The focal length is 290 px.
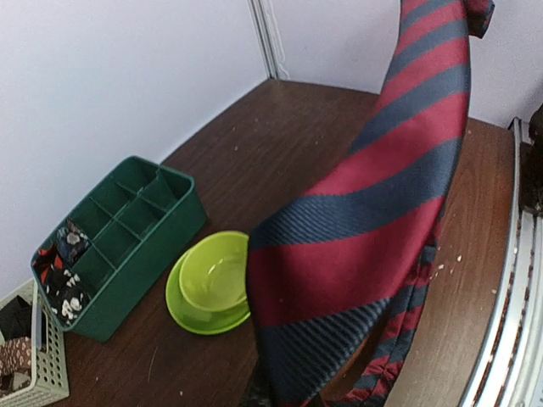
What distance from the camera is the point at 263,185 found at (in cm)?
50.8

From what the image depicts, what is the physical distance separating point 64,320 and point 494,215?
670mm

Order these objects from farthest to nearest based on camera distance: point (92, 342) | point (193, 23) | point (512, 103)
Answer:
point (193, 23)
point (512, 103)
point (92, 342)

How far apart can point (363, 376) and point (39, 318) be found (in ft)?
1.54

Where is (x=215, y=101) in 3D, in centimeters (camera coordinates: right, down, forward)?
(-17.5, -30.4, 73.4)

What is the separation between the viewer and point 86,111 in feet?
1.54

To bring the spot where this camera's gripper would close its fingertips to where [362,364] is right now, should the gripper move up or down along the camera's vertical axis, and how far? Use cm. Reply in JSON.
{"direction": "down", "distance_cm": 11.0}

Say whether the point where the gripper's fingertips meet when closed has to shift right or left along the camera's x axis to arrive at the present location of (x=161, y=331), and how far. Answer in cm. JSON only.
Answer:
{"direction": "left", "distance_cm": 16.8}

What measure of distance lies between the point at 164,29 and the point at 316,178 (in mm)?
492

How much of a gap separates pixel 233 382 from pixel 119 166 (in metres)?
0.45

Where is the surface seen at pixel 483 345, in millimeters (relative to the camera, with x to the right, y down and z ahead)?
(245, 160, 256)

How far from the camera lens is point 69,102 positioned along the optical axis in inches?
17.03

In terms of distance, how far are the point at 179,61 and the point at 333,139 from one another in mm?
418

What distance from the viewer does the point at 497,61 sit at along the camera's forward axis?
0.42 metres

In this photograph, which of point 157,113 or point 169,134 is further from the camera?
point 169,134

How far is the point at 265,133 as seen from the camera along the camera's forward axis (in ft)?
2.03

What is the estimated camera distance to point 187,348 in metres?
0.34

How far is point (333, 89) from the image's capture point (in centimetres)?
69.9

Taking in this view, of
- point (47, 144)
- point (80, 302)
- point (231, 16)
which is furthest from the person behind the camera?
point (231, 16)

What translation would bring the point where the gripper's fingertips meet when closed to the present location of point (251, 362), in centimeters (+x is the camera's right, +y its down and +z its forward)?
(-3.4, 12.9, 21.9)

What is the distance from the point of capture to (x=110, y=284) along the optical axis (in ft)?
1.09

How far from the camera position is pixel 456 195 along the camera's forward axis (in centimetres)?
40.5

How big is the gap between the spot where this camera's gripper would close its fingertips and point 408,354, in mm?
262

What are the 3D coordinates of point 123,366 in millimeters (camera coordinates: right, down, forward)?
(-224, 223, 329)

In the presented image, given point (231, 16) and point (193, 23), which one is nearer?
point (193, 23)

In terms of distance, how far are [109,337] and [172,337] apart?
113 mm

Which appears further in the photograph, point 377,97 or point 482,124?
point 377,97
